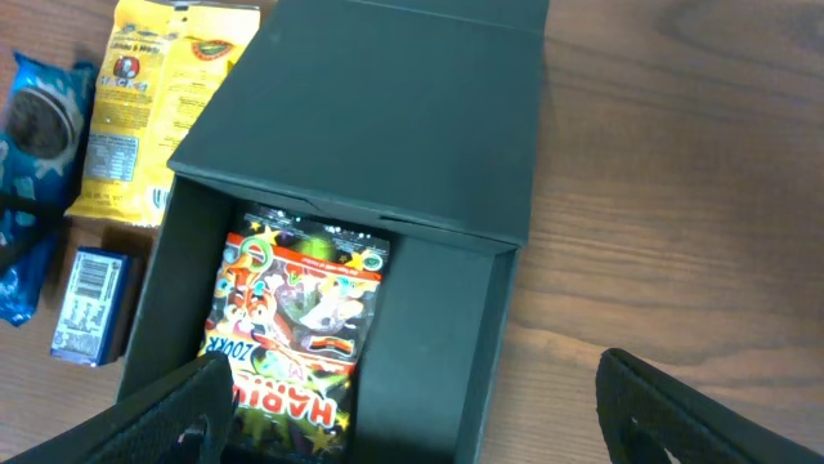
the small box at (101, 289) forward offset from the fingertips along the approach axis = 16.8 centimeters
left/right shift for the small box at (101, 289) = left by 21.2 centimeters
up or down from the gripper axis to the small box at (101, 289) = down
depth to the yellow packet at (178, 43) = 29.5 centimeters
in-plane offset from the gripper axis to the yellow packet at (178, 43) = left by 16.5 centimeters, up by 7.0 centimeters
